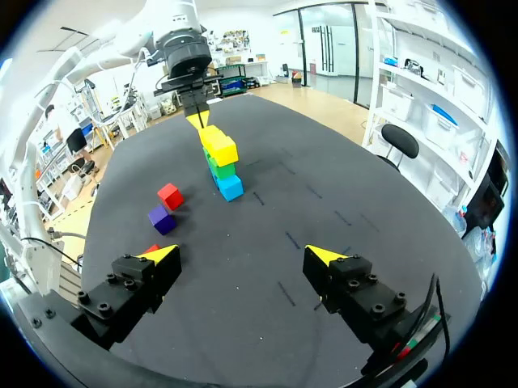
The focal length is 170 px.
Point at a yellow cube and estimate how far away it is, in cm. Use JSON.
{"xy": [223, 151], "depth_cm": 23.1}
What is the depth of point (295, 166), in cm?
31.7
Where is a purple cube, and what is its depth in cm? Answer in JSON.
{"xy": [160, 218], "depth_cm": 22.5}
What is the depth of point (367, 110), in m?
2.416
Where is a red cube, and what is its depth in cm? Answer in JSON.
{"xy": [170, 194], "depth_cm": 26.1}
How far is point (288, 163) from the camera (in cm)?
32.5
